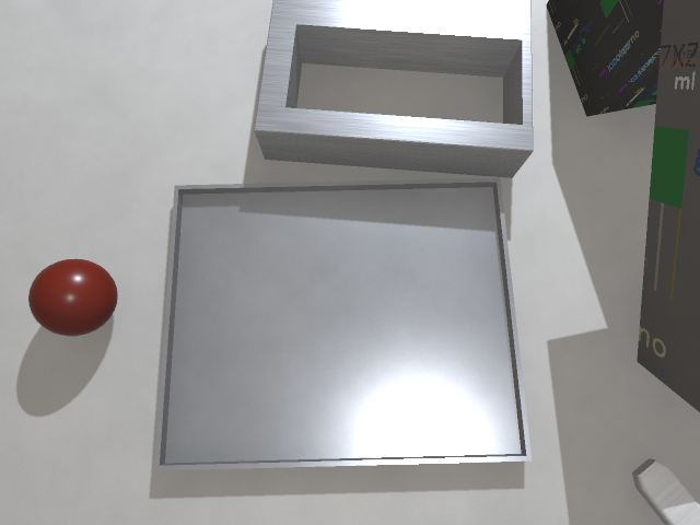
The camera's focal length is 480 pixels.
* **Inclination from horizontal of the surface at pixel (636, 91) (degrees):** 90°
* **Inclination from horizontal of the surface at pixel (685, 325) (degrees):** 90°
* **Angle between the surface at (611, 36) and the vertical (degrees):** 0°
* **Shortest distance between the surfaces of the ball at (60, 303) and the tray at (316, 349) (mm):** 25 mm
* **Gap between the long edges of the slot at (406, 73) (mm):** 54 mm
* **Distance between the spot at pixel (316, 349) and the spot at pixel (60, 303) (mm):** 126 mm
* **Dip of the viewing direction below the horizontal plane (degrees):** 76°
